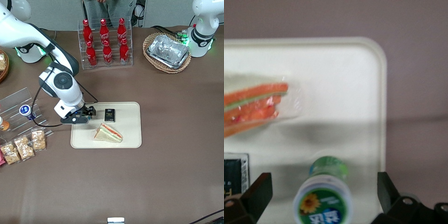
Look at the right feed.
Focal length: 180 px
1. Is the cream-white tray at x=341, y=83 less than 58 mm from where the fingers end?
no
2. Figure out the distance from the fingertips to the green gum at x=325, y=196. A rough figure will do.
approximately 2 cm
